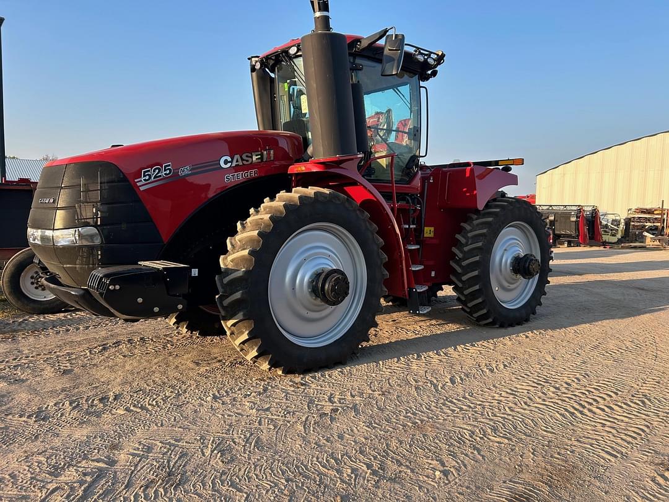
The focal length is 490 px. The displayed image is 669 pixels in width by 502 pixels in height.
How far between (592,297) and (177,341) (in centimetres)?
603

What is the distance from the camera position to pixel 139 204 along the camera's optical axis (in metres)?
3.51

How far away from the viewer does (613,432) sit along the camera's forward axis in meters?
2.84

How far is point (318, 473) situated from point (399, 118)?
3962mm

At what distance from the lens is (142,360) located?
4.07m

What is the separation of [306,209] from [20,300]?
4.47 metres

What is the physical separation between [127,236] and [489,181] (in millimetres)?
3877

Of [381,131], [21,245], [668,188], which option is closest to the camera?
[381,131]

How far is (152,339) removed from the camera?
4707 mm

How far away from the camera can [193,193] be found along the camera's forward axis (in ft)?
12.3

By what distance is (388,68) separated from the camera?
12.9ft

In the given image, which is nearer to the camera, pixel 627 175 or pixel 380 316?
pixel 380 316

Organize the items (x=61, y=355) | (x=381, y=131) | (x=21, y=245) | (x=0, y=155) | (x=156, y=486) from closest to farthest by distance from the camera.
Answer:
(x=156, y=486), (x=61, y=355), (x=381, y=131), (x=21, y=245), (x=0, y=155)

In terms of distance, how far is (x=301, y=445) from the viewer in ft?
8.57

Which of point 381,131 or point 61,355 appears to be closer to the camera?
point 61,355

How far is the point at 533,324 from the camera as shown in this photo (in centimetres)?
554

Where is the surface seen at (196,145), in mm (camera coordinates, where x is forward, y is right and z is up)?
(3760, -1057, 810)

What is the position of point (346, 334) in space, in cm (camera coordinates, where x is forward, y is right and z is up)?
(397, 10, -68)

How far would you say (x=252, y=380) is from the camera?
3543 mm

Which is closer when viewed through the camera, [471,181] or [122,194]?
[122,194]

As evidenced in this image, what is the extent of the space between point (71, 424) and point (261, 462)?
1.23 metres

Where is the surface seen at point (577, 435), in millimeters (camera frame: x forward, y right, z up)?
(2787, 1378, -1047)

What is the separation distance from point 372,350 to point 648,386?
210 cm
